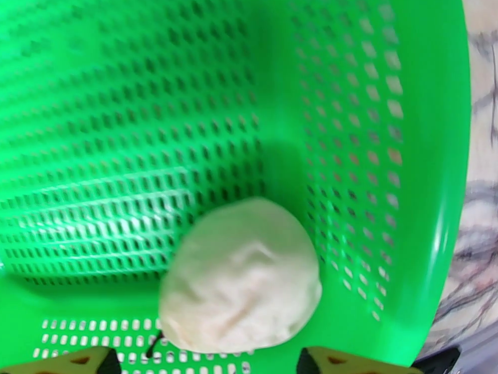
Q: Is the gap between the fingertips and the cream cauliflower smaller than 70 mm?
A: yes
